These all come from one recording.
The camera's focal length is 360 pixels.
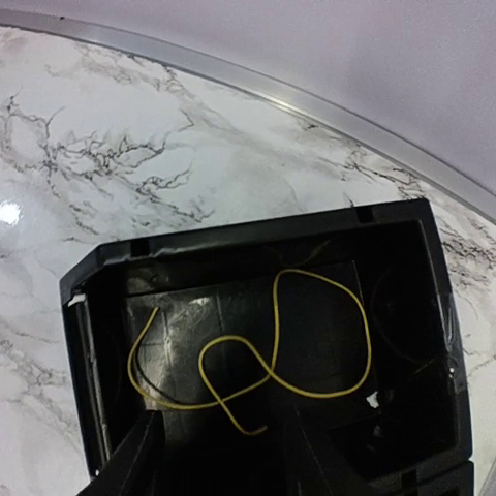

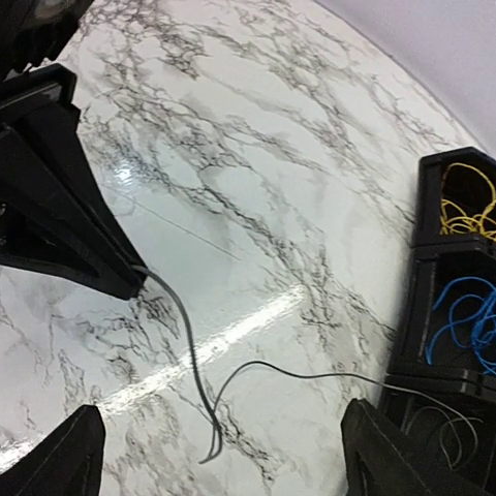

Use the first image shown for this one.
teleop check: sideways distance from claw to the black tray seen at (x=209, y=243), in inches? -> left by 0.2 inches
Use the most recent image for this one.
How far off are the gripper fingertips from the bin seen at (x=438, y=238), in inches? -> 11.0 inches
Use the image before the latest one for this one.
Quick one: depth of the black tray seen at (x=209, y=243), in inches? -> 5.3 inches
